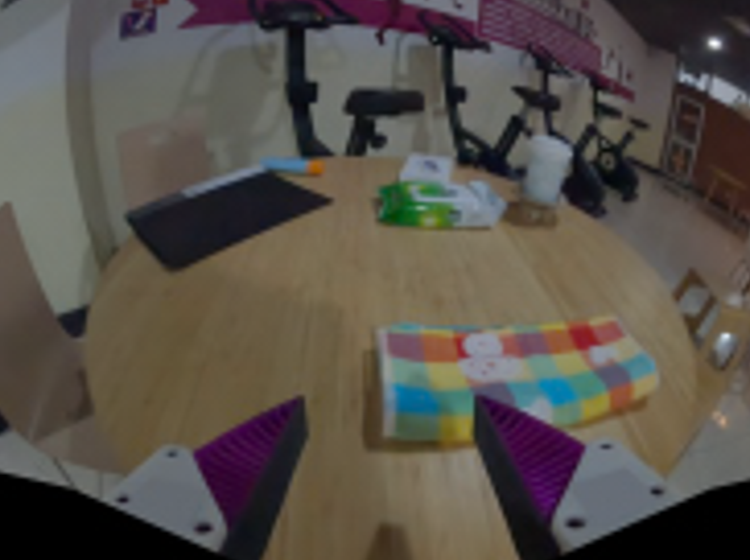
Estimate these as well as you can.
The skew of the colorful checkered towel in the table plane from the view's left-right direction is 4°.
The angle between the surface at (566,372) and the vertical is 86°.
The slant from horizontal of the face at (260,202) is 3°.
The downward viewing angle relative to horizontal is 35°.
